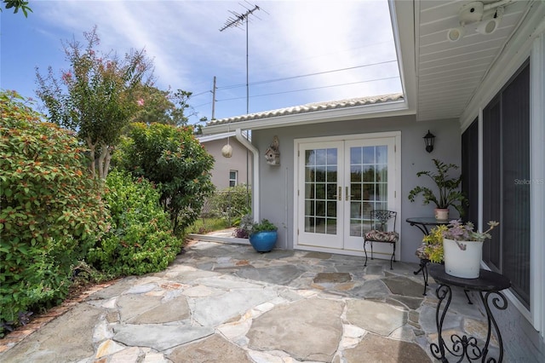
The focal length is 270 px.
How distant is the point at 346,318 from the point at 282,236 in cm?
313

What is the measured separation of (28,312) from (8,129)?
1.77 meters

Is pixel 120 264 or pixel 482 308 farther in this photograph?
pixel 120 264

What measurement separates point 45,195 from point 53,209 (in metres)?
0.18

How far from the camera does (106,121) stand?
412 cm

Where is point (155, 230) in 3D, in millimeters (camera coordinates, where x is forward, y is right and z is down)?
(4309, -1900, 794)

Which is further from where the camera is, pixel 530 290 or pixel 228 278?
pixel 228 278

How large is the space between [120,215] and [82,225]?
1202 mm

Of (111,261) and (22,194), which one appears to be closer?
(22,194)

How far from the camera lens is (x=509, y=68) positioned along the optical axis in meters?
2.07

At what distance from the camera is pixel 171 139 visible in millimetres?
5188

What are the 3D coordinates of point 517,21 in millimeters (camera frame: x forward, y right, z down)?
(1701, 1568, -1023)

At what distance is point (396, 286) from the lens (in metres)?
3.46

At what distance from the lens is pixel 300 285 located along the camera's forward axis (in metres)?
3.54

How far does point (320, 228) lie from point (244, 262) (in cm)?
168

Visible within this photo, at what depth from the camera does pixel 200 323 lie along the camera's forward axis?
2553 mm

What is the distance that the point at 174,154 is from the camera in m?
5.05

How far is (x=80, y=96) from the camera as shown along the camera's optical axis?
397 centimetres

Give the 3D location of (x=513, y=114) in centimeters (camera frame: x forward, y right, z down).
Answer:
(203, 184, -51)

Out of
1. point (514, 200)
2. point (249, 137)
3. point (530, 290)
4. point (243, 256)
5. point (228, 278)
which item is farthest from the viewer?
point (249, 137)

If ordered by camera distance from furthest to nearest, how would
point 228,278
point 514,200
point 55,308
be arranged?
point 228,278 → point 55,308 → point 514,200

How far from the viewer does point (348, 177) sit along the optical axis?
5074mm

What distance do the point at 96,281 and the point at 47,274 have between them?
0.87 m
